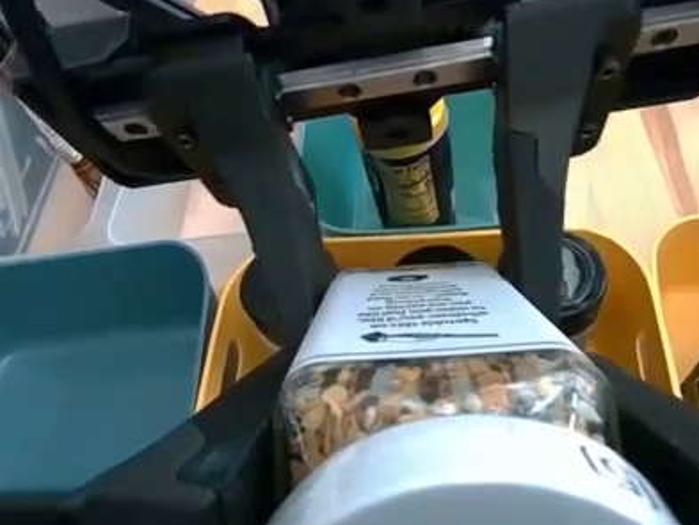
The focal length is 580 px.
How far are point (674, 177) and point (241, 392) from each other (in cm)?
37.3

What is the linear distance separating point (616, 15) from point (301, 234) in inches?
3.18

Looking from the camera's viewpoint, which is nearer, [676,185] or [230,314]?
[230,314]

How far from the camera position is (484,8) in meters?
0.139

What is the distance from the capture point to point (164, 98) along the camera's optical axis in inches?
5.24

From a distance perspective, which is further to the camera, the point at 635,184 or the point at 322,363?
the point at 635,184

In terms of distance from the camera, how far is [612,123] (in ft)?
1.327

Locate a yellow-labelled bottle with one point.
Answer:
(404, 159)

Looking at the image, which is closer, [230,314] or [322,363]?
[322,363]

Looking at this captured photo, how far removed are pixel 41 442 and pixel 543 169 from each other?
1.168 ft

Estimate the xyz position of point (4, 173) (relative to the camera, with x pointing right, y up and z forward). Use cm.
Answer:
(-26.8, 6.9, 45.8)

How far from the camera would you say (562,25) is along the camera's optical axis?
0.397 feet

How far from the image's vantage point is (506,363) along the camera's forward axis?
0.221ft

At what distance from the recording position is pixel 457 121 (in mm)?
424

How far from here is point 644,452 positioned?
0.234 feet

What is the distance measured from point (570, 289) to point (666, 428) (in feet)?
0.540

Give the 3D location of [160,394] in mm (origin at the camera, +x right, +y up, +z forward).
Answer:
(-117, -82, 362)

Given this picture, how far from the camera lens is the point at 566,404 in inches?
2.51
